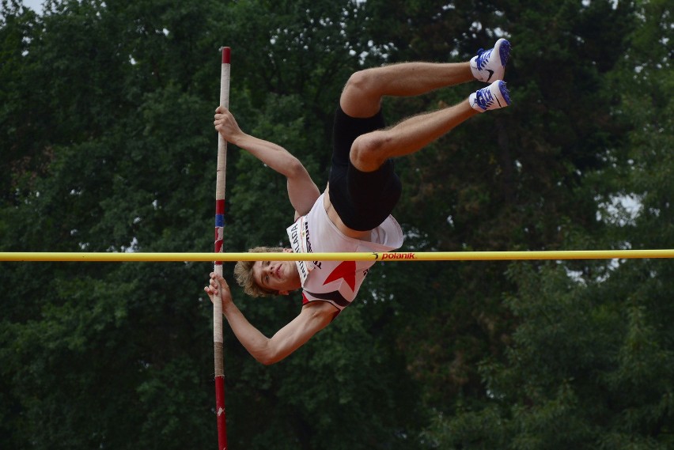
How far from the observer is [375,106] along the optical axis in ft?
37.4

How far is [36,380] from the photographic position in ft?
122

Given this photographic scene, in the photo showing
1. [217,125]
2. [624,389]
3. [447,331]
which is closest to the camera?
[217,125]

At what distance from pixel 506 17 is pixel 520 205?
3.65 meters

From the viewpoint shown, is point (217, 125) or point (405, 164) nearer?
point (217, 125)

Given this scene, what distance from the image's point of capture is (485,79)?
1085 cm

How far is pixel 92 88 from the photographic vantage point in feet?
137

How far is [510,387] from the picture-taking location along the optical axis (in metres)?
35.6

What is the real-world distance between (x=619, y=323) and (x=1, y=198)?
13.3m

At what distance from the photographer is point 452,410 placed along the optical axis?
133 ft

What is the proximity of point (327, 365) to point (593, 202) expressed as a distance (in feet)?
27.7

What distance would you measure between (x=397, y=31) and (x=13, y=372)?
936cm

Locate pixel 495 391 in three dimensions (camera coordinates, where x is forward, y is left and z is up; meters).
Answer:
(36.69, -2.45, -2.56)

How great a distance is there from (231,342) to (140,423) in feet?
6.62

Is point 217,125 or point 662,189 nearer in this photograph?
point 217,125

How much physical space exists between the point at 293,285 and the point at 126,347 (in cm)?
2622

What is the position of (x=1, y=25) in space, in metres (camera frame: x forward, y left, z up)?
(45.00, 6.34, 3.77)

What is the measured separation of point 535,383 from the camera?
34.7 m

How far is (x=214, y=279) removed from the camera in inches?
490

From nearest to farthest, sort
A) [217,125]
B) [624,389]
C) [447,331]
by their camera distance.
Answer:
[217,125], [624,389], [447,331]

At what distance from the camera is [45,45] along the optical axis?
42.1 meters

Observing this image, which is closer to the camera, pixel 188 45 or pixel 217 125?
pixel 217 125

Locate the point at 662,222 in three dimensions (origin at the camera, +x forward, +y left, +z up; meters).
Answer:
(36.75, -5.03, 0.04)
